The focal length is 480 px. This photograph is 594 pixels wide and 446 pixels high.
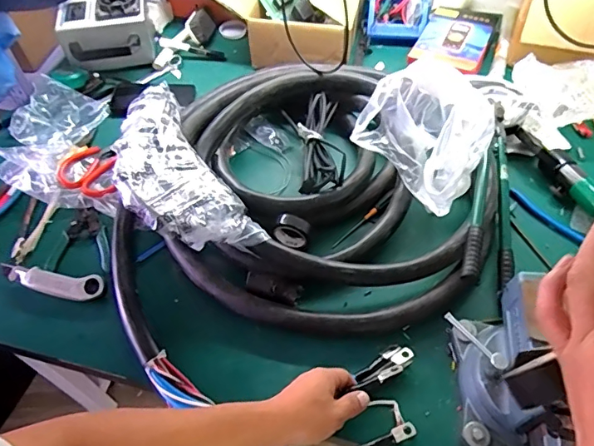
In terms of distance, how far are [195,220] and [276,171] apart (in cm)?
25.2

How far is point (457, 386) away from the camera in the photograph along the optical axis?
62.9cm

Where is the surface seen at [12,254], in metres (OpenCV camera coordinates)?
(-0.445, 0.049, 0.750)

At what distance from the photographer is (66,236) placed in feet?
2.55

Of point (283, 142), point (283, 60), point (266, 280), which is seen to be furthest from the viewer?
point (283, 60)

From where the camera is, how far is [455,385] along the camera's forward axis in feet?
2.07

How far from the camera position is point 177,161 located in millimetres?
694

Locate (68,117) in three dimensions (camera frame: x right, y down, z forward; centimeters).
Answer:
(-44.5, -20.4, 93.3)

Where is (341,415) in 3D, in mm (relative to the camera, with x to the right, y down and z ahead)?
(48, 205, 515)

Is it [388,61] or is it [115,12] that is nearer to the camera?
[115,12]

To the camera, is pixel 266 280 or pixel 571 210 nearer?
pixel 266 280

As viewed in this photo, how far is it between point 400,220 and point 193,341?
358 millimetres

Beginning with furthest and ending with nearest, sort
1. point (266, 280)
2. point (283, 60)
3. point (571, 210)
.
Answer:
1. point (283, 60)
2. point (571, 210)
3. point (266, 280)

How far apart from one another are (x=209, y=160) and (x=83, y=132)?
0.953 feet

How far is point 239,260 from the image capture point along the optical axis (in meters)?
0.71

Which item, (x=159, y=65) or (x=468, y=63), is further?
(x=159, y=65)

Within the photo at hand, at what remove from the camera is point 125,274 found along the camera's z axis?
0.68 metres

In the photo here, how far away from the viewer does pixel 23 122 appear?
0.91 meters

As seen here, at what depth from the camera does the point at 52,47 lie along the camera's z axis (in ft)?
3.88

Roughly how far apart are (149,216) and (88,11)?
59.4 cm

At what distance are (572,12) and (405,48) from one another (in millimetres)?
316

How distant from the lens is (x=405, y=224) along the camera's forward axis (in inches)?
30.27

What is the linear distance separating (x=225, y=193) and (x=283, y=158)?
0.22m
